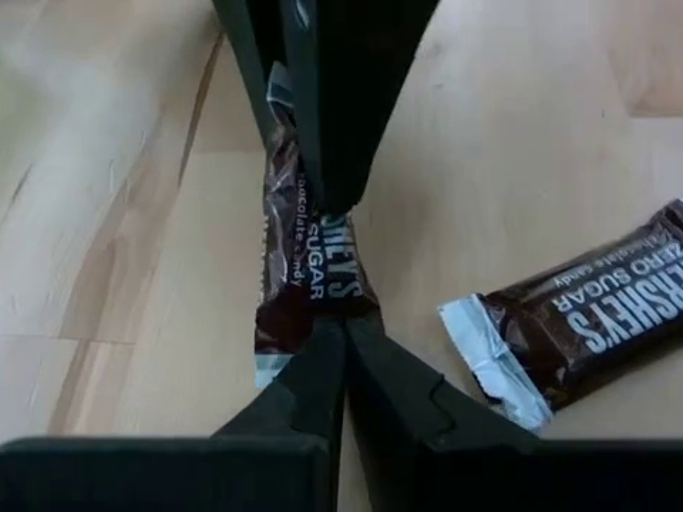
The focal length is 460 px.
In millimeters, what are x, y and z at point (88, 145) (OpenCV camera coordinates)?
(-84, -37, 146)

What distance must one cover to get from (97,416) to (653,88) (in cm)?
17.8

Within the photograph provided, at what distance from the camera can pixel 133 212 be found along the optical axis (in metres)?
0.133

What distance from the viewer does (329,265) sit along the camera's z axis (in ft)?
0.357

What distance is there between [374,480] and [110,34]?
18.3 cm

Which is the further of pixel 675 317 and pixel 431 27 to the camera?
pixel 431 27

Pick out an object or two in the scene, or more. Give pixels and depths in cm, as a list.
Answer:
- brown candy (322, 307): 10.8 cm
- single dark brown-and-silver candy (308, 263): 10.8 cm

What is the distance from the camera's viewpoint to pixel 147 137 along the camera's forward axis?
0.147m

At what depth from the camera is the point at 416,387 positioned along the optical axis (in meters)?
0.073

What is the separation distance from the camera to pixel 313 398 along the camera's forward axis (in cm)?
6.8

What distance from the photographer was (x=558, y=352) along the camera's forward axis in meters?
0.101

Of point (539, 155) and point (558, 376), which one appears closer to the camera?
point (558, 376)

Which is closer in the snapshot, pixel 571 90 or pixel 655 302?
pixel 655 302

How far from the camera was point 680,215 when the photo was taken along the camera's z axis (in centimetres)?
11.8

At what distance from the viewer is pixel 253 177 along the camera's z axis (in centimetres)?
13.6

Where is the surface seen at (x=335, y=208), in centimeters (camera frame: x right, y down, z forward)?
(-0.2, -1.1, 10.8)

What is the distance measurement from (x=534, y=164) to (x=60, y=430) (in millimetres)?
141

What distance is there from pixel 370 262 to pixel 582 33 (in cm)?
10.8
